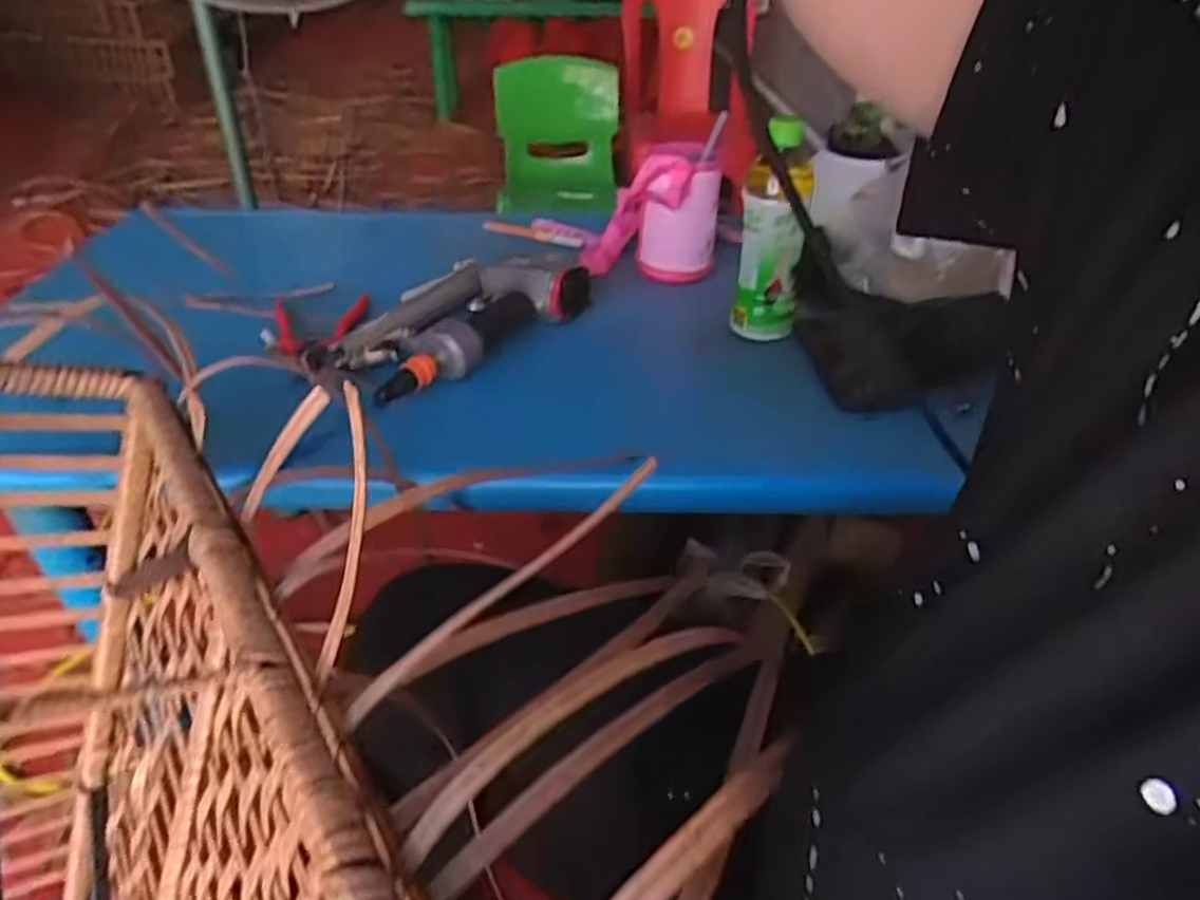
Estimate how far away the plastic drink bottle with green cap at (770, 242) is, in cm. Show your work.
Endpoints: (787, 116), (755, 342)
Real span ≈ 23.1 cm
Span in pixels = sqrt((787 - 755)^2 + (342 - 116)^2) = 228 px
Focal length ≈ 760 px
Distance from the camera = focal length * real span / span in pixels = 760 * 23.1 / 228 = 77.0 cm
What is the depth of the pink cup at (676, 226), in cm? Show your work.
Endpoints: (686, 142), (672, 283)
Real span ≈ 16.7 cm
Span in pixels = sqrt((686 - 672)^2 + (283 - 142)^2) = 142 px
Distance from the camera = focal length * real span / span in pixels = 760 * 16.7 / 142 = 89.4 cm
